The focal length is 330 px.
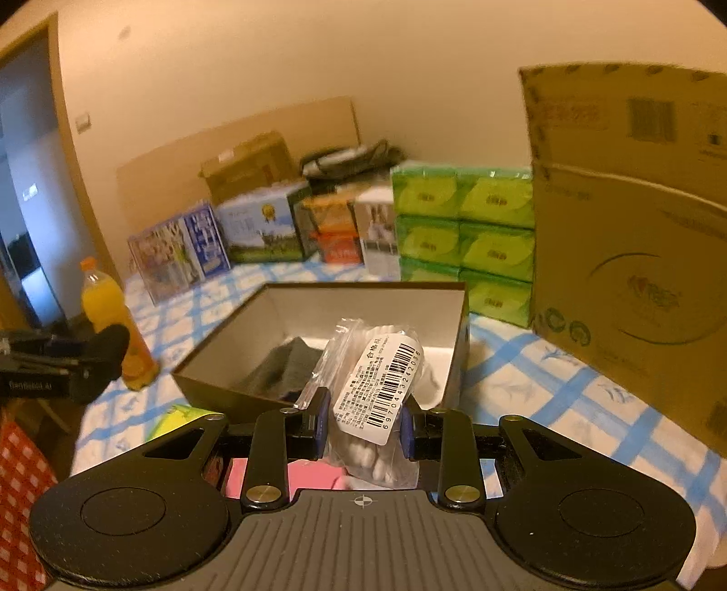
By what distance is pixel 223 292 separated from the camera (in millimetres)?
872

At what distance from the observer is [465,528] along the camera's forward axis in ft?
0.155

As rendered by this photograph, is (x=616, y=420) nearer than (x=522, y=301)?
Yes

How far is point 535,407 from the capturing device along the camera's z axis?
14.97 inches

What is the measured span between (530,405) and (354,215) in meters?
0.575

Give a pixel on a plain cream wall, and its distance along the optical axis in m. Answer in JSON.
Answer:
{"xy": [282, 59], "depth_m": 1.435}

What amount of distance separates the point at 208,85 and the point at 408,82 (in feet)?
3.338

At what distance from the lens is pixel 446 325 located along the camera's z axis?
482 mm

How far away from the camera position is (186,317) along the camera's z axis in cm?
79.2

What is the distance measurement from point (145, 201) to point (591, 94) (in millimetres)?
1795

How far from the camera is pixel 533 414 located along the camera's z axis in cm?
37.2

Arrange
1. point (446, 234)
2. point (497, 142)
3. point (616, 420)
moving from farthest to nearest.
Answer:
point (497, 142)
point (446, 234)
point (616, 420)

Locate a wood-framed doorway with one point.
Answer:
(32, 191)

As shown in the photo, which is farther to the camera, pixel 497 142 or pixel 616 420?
pixel 497 142

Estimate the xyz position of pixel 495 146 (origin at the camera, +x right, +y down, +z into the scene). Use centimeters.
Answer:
(45.8, -57.8, 100.9)

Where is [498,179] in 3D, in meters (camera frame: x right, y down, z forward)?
(0.200, -0.198, 0.445)

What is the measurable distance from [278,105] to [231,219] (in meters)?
1.021

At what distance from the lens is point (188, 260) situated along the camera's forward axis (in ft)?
3.028

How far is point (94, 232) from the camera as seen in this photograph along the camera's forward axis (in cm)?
136.7
